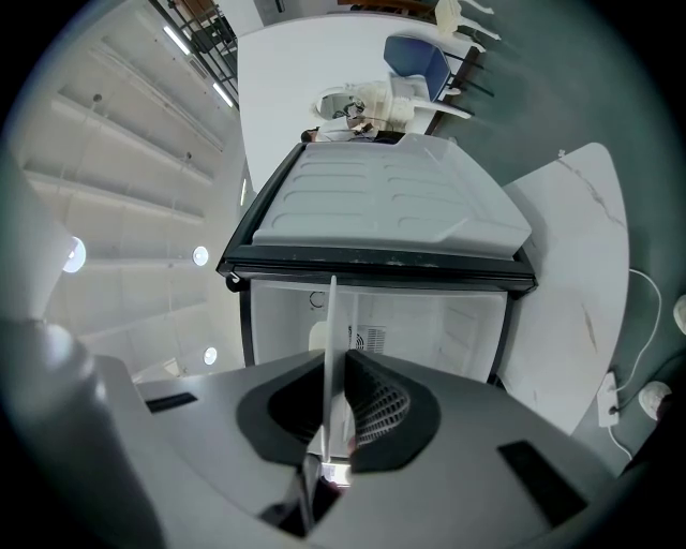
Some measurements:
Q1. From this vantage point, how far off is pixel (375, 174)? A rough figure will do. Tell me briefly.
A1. Looks like 28cm.

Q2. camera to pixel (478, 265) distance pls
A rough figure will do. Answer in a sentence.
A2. It's roughly 17cm from the lens.

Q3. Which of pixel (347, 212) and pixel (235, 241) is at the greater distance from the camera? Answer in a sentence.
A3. Pixel (347, 212) is farther.

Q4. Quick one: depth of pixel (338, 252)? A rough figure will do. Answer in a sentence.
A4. That's 18cm.

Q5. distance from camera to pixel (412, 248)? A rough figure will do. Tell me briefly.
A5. 18cm from the camera.

